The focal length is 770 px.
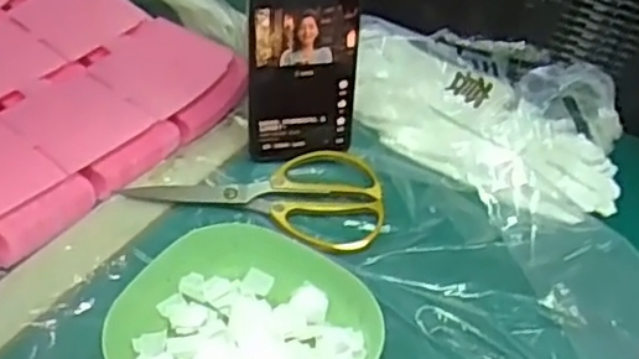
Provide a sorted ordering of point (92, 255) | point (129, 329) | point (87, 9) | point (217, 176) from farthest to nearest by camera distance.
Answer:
point (87, 9)
point (217, 176)
point (92, 255)
point (129, 329)

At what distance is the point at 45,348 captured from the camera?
432 millimetres

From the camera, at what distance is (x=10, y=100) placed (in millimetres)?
562

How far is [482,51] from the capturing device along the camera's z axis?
629mm

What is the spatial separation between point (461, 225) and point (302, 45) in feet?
0.55

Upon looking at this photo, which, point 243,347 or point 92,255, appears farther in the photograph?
point 92,255

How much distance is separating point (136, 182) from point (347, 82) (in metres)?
0.17

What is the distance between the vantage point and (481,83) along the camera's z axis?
1.951 ft

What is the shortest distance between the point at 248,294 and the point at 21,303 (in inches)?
5.48

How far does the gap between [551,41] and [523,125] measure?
3.98 inches

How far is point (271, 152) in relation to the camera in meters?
0.57

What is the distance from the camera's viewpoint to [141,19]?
64.8 centimetres

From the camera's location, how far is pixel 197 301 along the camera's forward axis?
1.517 feet

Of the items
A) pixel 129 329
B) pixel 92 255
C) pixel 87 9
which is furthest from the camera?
pixel 87 9

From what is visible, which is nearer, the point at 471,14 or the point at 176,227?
the point at 176,227

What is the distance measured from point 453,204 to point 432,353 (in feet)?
0.42

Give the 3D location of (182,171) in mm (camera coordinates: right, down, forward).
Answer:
(-100, -6, 554)

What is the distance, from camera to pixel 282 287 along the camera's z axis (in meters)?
0.48

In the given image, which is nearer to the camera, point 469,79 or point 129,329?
point 129,329

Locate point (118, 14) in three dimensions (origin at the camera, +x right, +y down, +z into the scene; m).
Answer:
(-0.172, -0.141, 0.650)

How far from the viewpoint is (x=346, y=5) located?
21.31 inches

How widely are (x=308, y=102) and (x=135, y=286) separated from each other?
0.19 meters

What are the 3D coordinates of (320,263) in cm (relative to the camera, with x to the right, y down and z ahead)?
(0.0, 5.3, 48.2)
